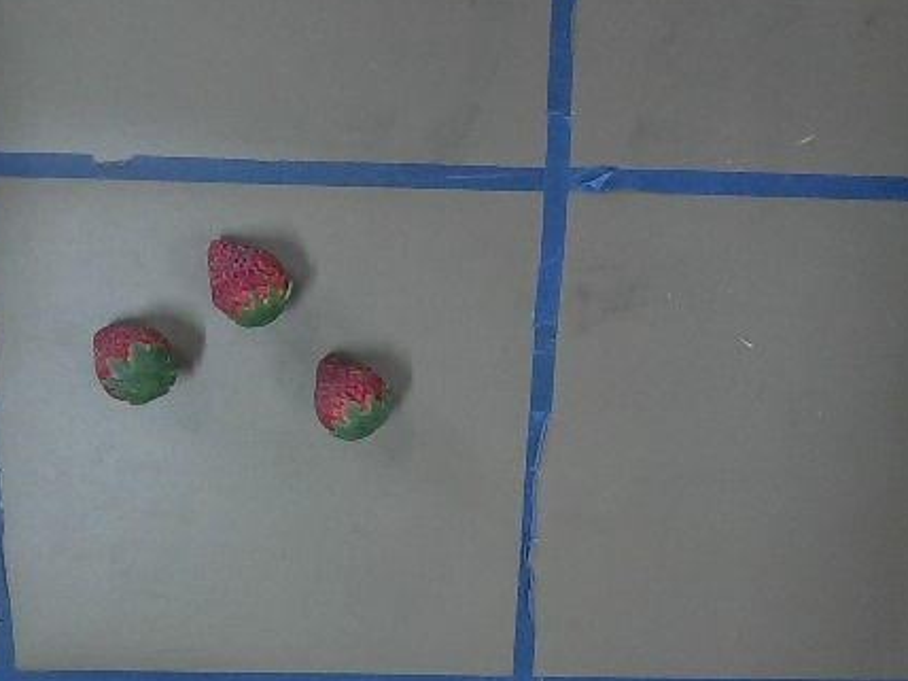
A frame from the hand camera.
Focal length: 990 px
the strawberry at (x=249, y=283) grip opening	3.2 cm
